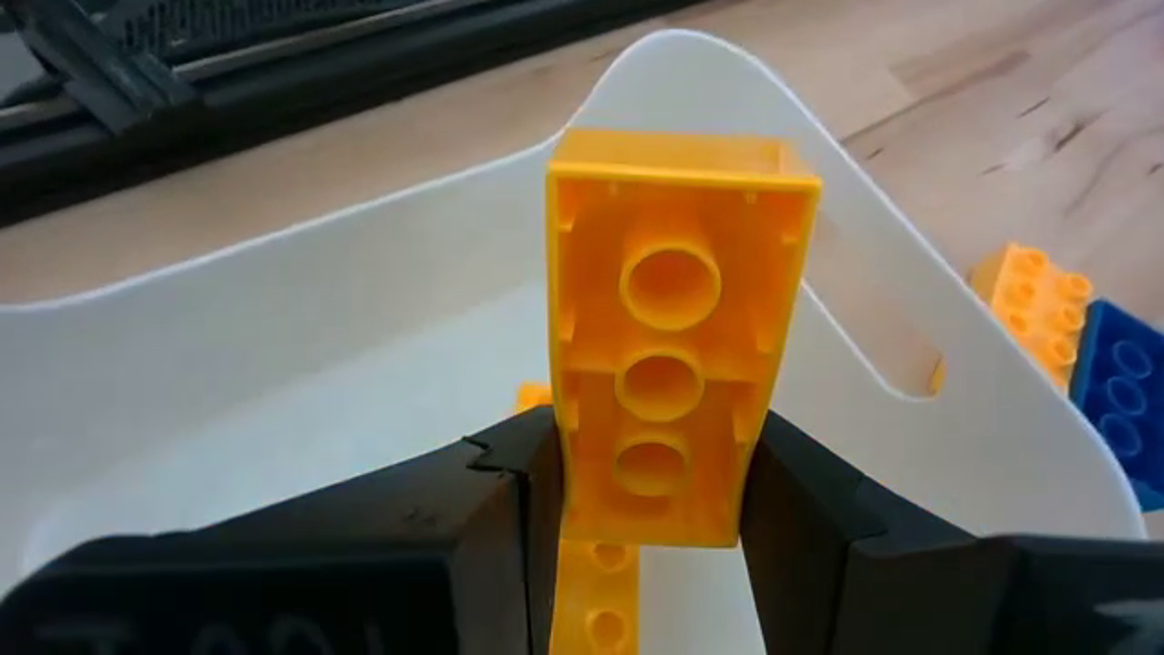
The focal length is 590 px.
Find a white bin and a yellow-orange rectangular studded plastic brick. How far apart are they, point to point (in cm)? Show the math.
White bin: at (231, 381), depth ≈ 14.9 cm
Yellow-orange rectangular studded plastic brick: at (681, 211), depth ≈ 7.2 cm
Gap across the image ≈ 10.5 cm
Depth gap = 14.9 − 7.2 = 7.7 cm
Total distance = √(gap across the image² + depth gap²) = √(10.5² + 7.7²) = 13.0 cm
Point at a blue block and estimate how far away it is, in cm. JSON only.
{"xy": [1117, 379], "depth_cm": 18.9}
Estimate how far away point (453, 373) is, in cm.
17.5
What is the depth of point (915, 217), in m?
0.241
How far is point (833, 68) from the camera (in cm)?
27.8
